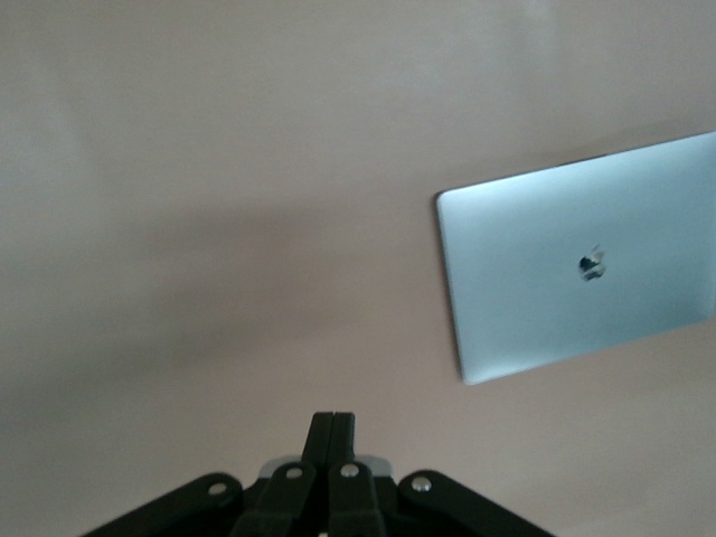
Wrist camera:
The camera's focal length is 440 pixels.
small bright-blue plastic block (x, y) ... Not in the image.
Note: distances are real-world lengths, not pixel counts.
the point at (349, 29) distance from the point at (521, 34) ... 6.1 in.
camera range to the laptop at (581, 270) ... 17.8 in.
